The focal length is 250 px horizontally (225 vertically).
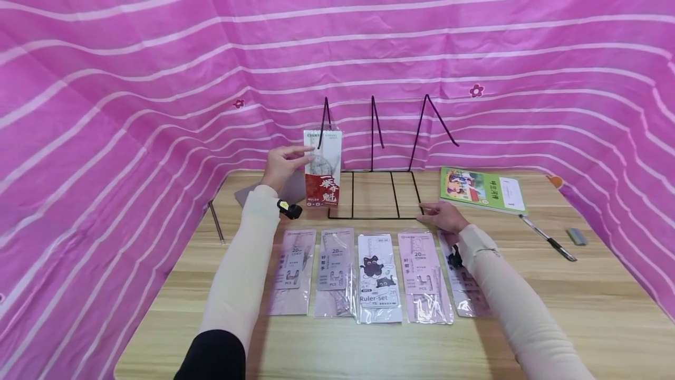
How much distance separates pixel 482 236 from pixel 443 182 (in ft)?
0.948

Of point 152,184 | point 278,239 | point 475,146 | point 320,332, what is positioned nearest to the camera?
point 320,332

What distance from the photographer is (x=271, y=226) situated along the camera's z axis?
1.434 ft

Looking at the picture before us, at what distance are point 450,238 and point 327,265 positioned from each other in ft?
0.980

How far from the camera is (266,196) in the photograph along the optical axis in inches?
17.94

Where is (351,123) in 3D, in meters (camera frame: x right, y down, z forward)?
(0.028, -0.201, 0.670)

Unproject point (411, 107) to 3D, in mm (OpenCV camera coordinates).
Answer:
(179, -232, 625)

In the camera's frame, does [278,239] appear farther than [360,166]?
No

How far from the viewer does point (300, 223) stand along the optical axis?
64.4 cm

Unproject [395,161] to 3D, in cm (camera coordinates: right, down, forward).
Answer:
(16.8, -9.7, 75.8)

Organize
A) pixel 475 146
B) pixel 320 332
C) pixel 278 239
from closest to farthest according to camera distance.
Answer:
pixel 320 332
pixel 278 239
pixel 475 146

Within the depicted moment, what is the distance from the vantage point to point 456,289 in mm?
501

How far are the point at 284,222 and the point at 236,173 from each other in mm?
308

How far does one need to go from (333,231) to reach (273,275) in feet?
0.590

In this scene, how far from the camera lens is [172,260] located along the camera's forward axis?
0.570 m

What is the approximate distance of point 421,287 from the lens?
0.505m

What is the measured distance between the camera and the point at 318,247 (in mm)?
589

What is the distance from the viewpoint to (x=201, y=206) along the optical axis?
677mm

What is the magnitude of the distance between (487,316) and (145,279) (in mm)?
674

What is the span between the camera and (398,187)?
2.418 feet

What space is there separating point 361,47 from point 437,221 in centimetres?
45.9

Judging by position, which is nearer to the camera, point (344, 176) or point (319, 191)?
point (319, 191)
